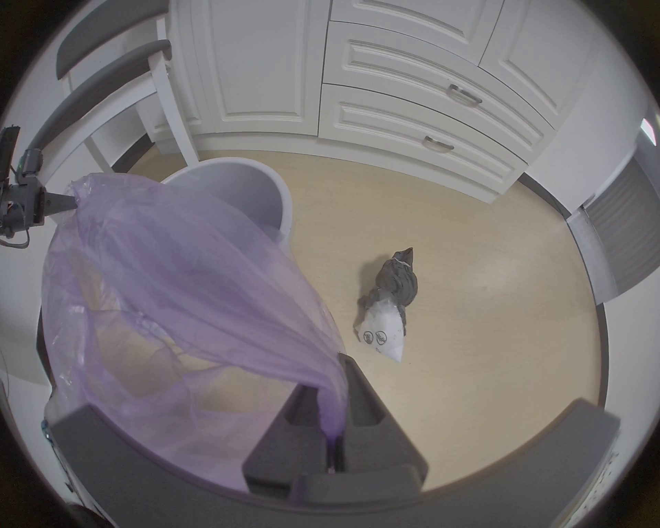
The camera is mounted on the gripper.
Operator: I'm trying to figure out if the spot at pixel column 306, row 230 or the spot at pixel column 239, row 145 is closer to the camera. Which?
Robot: The spot at pixel column 306, row 230 is closer to the camera.
Operator: does the spot at pixel column 460, row 331 sit further than 57 centimetres away from the lens
Reply YES or NO.
Robot: NO
Operator: From this vantage point, how far off is the spot at pixel column 334, row 214, in cm?
Robot: Roughly 48.5 centimetres.
Operator: Which has the larger depth value, the spot at pixel column 265, row 134 or the spot at pixel column 404, row 287?
Robot: Looks like the spot at pixel column 265, row 134.
Operator: Range to the spot at pixel column 351, row 348, in cm?
Robot: 33.8 centimetres from the camera.
